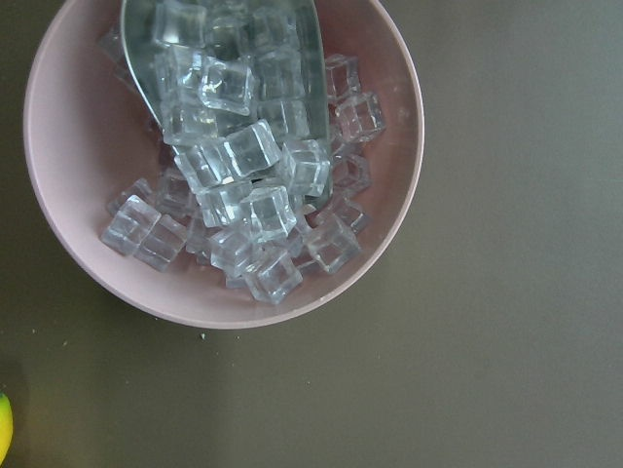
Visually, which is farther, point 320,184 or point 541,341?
point 541,341

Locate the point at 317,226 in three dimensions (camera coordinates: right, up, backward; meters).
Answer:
(0.003, 0.003, -0.256)

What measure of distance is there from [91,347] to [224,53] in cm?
22.8

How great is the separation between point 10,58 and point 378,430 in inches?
14.74

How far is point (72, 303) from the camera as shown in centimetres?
32.3

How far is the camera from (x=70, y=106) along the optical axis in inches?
9.63

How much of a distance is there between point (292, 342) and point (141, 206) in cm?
14.6

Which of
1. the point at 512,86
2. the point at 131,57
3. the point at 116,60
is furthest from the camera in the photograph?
the point at 512,86

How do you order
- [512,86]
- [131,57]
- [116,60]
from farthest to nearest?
[512,86]
[116,60]
[131,57]

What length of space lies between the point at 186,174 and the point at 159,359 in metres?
0.158

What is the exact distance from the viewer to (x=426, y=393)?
33.4cm

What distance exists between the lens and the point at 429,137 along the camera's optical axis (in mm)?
325

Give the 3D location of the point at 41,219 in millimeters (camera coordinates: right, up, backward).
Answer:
(-193, 9, -320)

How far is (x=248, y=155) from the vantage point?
23.3 cm

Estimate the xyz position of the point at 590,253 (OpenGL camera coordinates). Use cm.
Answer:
(20.5, -1.5, -33.2)

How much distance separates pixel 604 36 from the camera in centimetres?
32.5

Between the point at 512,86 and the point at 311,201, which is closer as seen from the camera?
the point at 311,201

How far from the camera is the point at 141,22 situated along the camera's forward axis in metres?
0.224

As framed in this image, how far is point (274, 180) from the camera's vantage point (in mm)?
238

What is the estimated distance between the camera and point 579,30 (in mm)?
324

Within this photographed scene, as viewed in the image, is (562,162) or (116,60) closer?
(116,60)

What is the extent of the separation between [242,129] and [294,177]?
1.44 inches

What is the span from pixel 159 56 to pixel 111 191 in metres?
0.091
